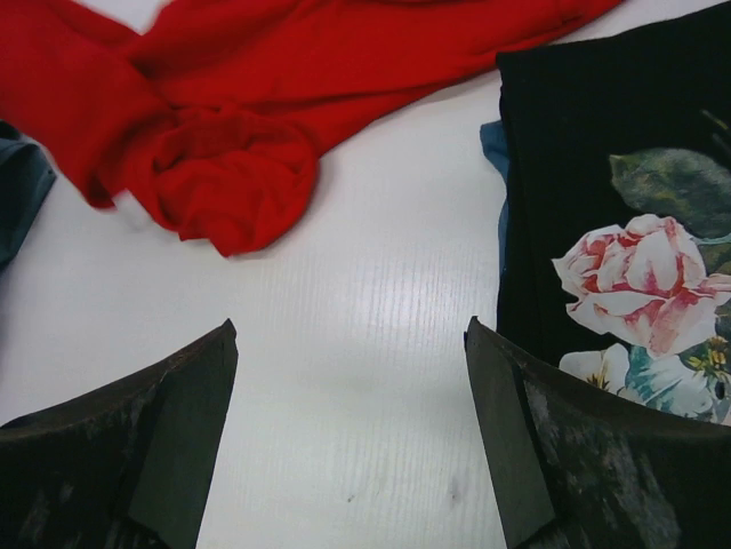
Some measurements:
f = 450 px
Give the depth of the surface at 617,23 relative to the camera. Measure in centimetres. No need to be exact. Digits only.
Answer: 23
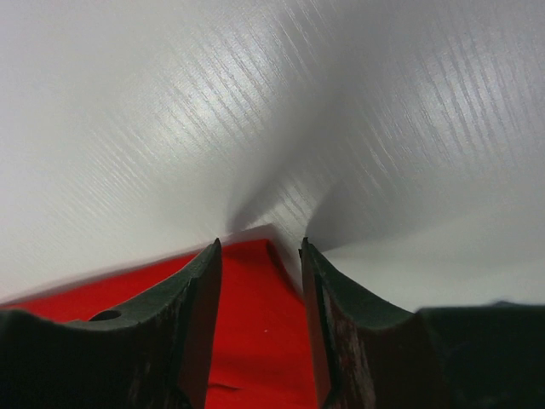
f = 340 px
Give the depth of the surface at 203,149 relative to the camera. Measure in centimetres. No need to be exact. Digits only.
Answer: 13
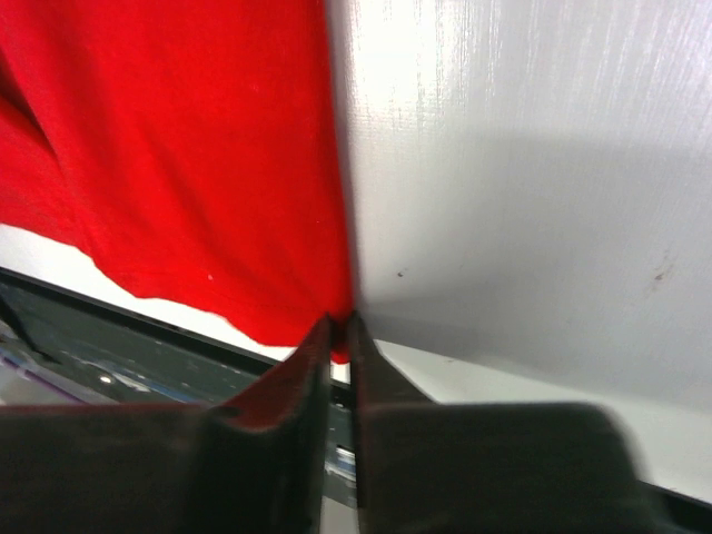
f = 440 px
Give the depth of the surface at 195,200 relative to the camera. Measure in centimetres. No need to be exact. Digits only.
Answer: 13
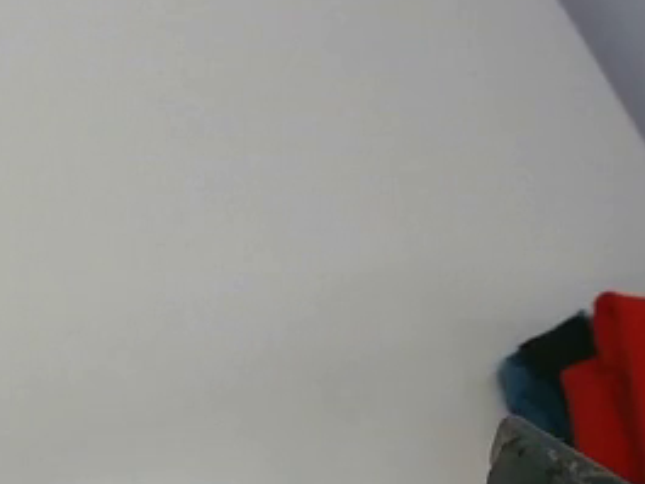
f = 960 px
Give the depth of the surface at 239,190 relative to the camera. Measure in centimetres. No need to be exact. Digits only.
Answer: 50
